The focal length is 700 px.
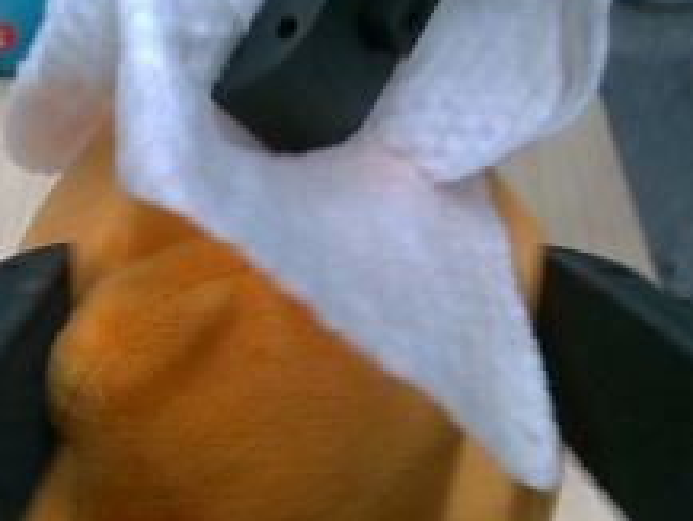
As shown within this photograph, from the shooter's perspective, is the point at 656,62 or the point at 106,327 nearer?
the point at 106,327

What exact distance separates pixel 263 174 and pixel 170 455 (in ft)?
0.12

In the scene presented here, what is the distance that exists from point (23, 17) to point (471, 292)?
25.9cm

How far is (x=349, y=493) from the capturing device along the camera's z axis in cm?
8.1

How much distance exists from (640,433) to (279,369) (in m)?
0.04

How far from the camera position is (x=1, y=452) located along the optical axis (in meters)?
0.07

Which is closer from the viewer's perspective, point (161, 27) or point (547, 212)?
point (161, 27)

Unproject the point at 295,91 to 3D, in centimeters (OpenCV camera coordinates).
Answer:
(-0.6, -2.1, 8.5)

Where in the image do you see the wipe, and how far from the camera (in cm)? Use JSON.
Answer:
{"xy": [365, 225], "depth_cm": 9.7}

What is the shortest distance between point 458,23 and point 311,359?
5.7 centimetres

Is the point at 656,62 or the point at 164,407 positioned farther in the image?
the point at 656,62

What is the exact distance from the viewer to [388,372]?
0.265 ft

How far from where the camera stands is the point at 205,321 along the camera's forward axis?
0.08m

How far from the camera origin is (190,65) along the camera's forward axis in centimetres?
8.3

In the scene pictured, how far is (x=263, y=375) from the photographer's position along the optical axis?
7.8 cm

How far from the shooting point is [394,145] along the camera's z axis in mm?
103

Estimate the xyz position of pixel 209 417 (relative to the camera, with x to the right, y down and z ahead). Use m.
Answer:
(-0.016, 0.018, 0.077)

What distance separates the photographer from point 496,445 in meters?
0.09
